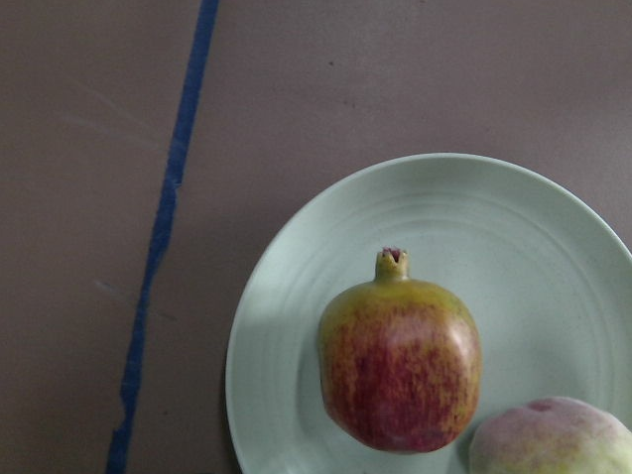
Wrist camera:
### Where along the depth axis is the surface at (478, 426), counting from the camera? Answer in a sentence.
The depth is 23.3 centimetres.

### Give me the range from the camera to the surface at (317, 233). Tell me briefly.
23.9 centimetres.

### I want to know how far the surface at (483, 307) is from the camera. Answer in a sentence.
It's 25.5 centimetres away.

### So how far away from us is the surface at (564, 217) in this picture? Tell me briefly.
24.7 centimetres.

### I'm checking: the surface at (207, 68) further than 10 centimetres from the camera? (Y/N)
Y

